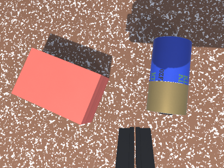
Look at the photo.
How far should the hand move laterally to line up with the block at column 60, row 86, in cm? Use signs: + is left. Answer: 6.3
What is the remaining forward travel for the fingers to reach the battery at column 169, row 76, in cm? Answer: 6.6
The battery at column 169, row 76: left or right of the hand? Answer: right
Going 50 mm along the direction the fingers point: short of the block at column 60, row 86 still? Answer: Yes
